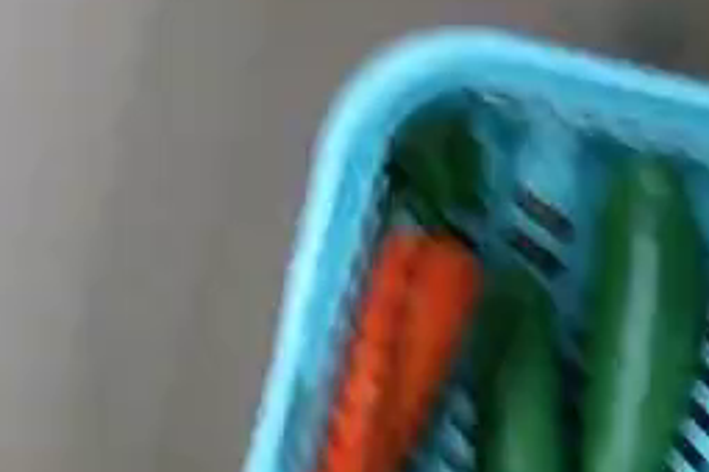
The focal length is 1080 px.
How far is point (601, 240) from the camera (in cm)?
46.4
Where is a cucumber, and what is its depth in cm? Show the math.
Location: (652, 284)
Opposite edges: (592, 344), (700, 352)
Size in pixels = sqrt((700 - 592)^2 + (352 - 344)^2) = 108 px
Real size ≈ 4.5 cm
Distance from the camera = focal length * real size / size in pixels = 1080 * 4.5 / 108 = 45.0 cm
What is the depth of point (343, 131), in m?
0.337
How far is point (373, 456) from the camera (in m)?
0.472
